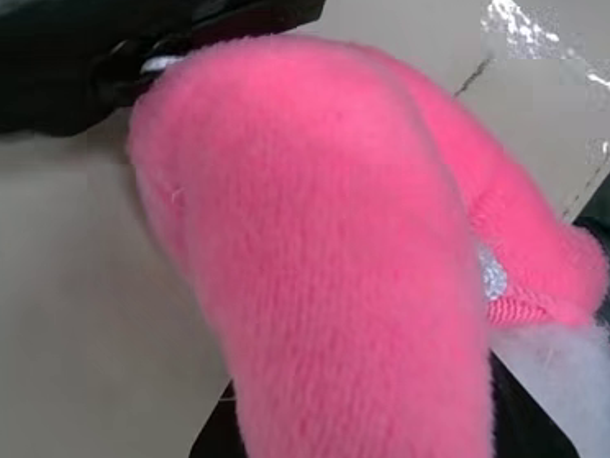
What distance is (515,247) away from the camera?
104mm

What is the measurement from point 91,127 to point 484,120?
0.075m

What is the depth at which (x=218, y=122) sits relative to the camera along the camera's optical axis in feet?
0.234

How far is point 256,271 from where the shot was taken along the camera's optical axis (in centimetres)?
6.2

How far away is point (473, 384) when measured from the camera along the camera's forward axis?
6.1 centimetres

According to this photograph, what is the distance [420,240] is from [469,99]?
0.073 metres

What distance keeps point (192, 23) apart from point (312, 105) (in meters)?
0.034

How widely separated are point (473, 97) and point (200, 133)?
0.073 meters

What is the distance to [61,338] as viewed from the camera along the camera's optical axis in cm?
9.7

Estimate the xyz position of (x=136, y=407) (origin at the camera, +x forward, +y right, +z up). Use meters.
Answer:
(0.098, -0.026, -0.027)

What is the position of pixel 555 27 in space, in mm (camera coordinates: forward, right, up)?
(134, 52, 42)

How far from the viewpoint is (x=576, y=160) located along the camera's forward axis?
13.1cm

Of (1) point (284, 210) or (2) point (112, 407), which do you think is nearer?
(1) point (284, 210)

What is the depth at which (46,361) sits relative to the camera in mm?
96

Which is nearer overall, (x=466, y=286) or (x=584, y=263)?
(x=466, y=286)

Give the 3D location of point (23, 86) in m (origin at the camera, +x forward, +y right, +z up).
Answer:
(0.090, -0.040, 0.020)

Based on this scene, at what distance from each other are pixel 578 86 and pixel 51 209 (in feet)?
0.342

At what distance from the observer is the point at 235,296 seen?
63 millimetres

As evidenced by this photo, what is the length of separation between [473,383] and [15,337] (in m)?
0.068

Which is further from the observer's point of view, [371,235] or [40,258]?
[40,258]

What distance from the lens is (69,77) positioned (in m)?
0.092
